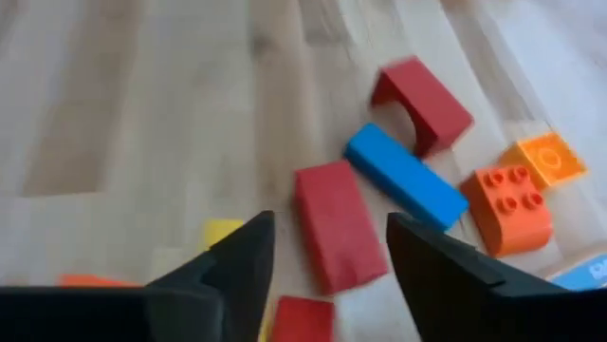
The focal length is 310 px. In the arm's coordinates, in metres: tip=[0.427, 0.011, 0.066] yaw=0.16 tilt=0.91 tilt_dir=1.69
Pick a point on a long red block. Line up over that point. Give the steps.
Long red block: at (336, 225)
Where the gripper would land: (326, 254)
Error right in the picture: about 0.005 m
Error up in the picture: about 0.013 m
Picture right, in the arm's axes = (cos(yaw), sin(yaw)) = (cos(0.16), sin(0.16)) = (0.987, 0.159)
Picture up, in the arm's axes = (-sin(yaw), cos(yaw)) = (-0.159, 0.987)
Move = error right * picture right + error up * picture up = 0.005 * (0.987, 0.159) + 0.013 * (-0.159, 0.987) = (0.003, 0.014) m
Target = tip + move = (0.427, 0.011) + (0.003, 0.014) = (0.430, 0.025) m
Length of the move = sqrt(0.003^2 + 0.014^2) = 0.014 m
Lined up before moving (within 0.02 m)? 0.014 < 0.02, so yes
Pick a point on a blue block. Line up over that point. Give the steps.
Blue block: at (401, 175)
Where the gripper would land: (326, 254)
Error right in the picture: about 0.046 m
Error up in the picture: about 0.050 m
Picture right, in the arm's axes = (cos(yaw), sin(yaw)) = (cos(0.16), sin(0.16)) = (0.987, 0.159)
Picture up, in the arm's axes = (-sin(yaw), cos(yaw)) = (-0.159, 0.987)
Move = error right * picture right + error up * picture up = 0.046 * (0.987, 0.159) + 0.050 * (-0.159, 0.987) = (0.037, 0.057) m
Target = tip + move = (0.427, 0.011) + (0.037, 0.057) = (0.464, 0.068) m
Length of the move = sqrt(0.037^2 + 0.057^2) = 0.068 m
Lined up before moving (within 0.02 m)? 0.068 >= 0.02, so no
